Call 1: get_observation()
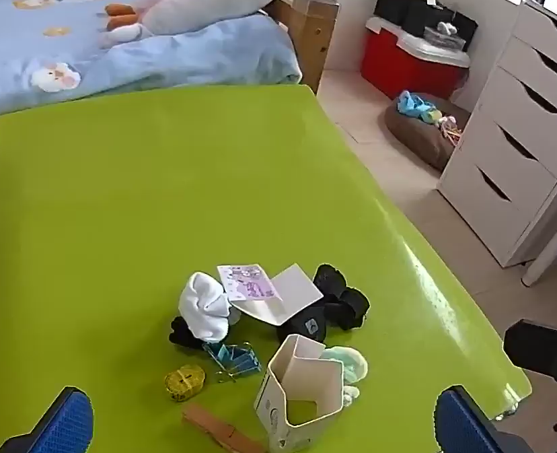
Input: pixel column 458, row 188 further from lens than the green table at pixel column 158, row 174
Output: yes
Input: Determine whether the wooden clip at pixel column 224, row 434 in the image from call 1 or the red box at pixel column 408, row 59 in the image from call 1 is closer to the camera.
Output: the wooden clip
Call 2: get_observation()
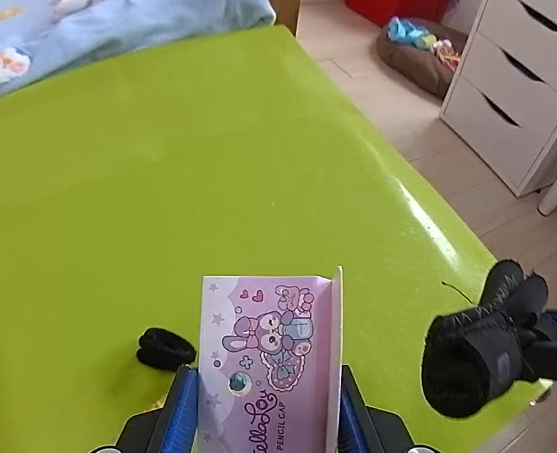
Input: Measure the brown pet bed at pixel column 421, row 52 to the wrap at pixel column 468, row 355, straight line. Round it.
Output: 136 cm
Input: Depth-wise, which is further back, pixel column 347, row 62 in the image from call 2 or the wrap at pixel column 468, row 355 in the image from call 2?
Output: pixel column 347, row 62 in the image from call 2
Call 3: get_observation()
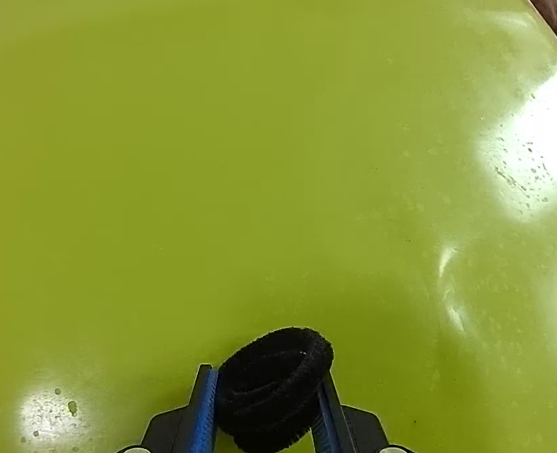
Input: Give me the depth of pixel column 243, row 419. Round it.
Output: 10 cm
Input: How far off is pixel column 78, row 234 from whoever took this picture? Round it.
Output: 14 cm
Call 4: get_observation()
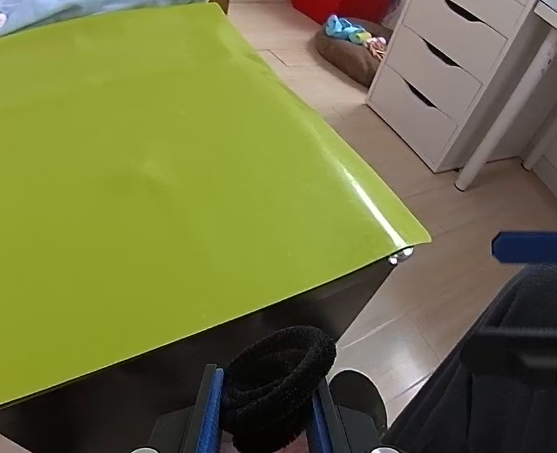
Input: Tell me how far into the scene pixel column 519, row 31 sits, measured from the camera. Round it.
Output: 79 cm
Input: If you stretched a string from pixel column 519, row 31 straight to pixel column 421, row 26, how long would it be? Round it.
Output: 31 cm
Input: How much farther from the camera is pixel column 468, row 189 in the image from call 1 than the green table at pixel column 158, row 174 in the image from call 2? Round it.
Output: 79 cm
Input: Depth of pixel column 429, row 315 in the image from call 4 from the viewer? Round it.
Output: 83 cm
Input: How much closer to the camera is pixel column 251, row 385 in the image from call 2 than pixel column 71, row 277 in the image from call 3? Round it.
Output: 3 cm
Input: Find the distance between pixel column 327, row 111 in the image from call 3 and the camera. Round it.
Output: 17 cm
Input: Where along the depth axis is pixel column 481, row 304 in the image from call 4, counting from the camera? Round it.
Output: 89 cm
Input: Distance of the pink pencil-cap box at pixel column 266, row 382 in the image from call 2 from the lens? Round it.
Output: 10 cm
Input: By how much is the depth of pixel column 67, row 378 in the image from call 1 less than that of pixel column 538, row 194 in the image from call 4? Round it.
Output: 103 cm
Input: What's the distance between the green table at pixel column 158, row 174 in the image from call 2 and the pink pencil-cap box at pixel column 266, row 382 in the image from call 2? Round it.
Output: 30 cm
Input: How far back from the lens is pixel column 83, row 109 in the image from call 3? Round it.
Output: 16 cm
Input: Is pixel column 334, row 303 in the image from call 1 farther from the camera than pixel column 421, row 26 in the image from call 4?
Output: no
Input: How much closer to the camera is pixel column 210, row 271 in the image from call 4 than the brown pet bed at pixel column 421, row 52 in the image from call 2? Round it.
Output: 94 cm
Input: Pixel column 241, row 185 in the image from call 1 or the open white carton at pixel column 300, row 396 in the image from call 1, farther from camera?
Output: pixel column 241, row 185 in the image from call 1
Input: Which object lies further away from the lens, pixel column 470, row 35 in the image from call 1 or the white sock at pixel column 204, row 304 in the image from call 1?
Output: pixel column 470, row 35 in the image from call 1
